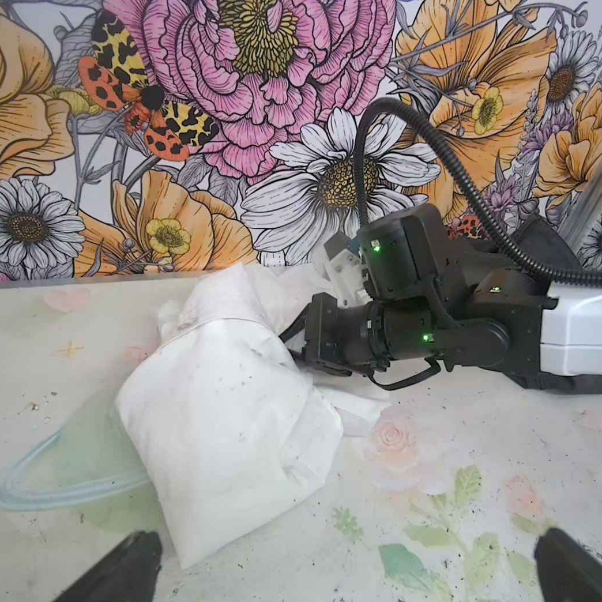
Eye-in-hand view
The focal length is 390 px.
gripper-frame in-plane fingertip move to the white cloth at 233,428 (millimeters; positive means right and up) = -93, -122
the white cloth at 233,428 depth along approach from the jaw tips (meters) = 0.20
